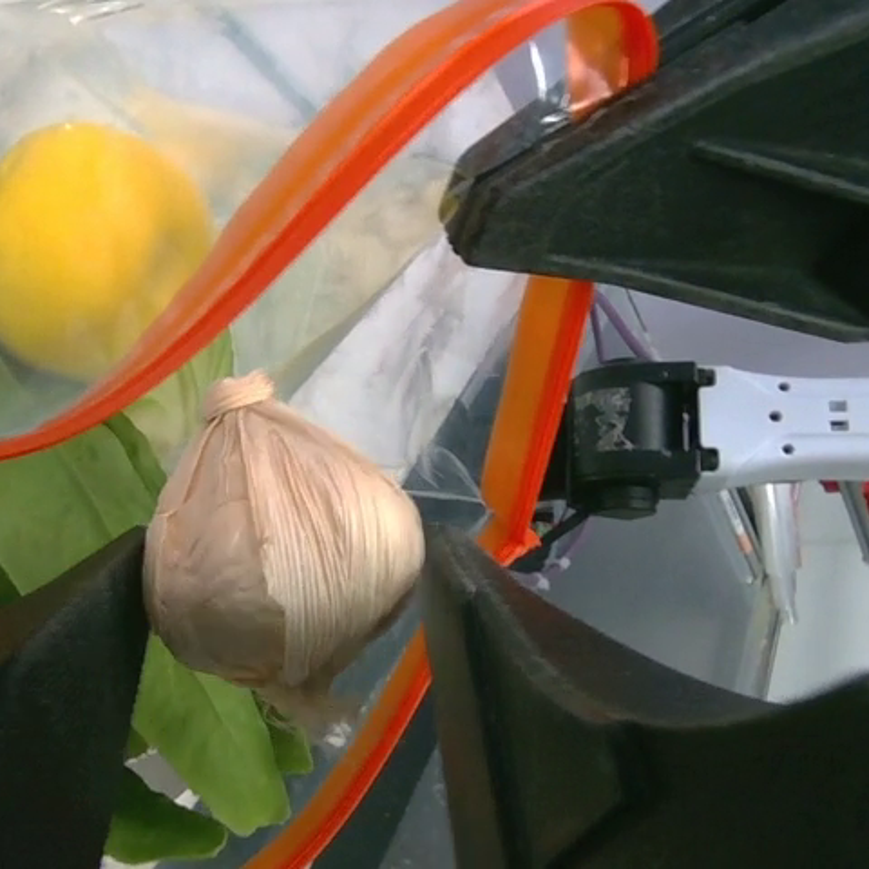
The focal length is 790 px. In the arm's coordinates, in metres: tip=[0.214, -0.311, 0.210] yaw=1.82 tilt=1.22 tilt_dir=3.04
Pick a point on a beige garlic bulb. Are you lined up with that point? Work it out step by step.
Beige garlic bulb: at (276, 544)
Going straight down, the gripper lands at: (287, 541)
Offset right in the image ~ -0.021 m
Offset up in the image ~ -0.003 m
Image right, in the arm's axes = (cos(yaw), sin(yaw)) = (cos(1.82), sin(1.82)) = (-0.247, 0.969)
Image up, in the arm's axes = (-sin(yaw), cos(yaw)) = (-0.969, -0.247)
Move = offset right * image right + offset up * image up = -0.021 * (-0.247, 0.969) + (-0.003) * (-0.969, -0.247) = (0.008, -0.020) m
Target = tip + move = (0.214, -0.311) + (0.008, -0.020) = (0.222, -0.331) m
Distance to move = sqrt(0.008**2 + (-0.020)**2) = 0.022 m
Lined up (within 0.02 m)? 0.022 >= 0.02, so no
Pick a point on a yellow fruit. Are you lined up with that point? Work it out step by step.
Yellow fruit: at (85, 245)
Going straight down, the gripper lands at: (287, 541)
Offset right in the image ~ -0.012 m
Offset up in the image ~ 0.079 m
Image right, in the arm's axes = (cos(yaw), sin(yaw)) = (cos(1.82), sin(1.82)) = (-0.247, 0.969)
Image up, in the arm's axes = (-sin(yaw), cos(yaw)) = (-0.969, -0.247)
Move = offset right * image right + offset up * image up = -0.012 * (-0.247, 0.969) + 0.079 * (-0.969, -0.247) = (-0.074, -0.031) m
Target = tip + move = (0.214, -0.311) + (-0.074, -0.031) = (0.140, -0.342) m
Distance to move = sqrt((-0.074)**2 + (-0.031)**2) = 0.080 m
Lined up (within 0.02 m)? 0.080 >= 0.02, so no
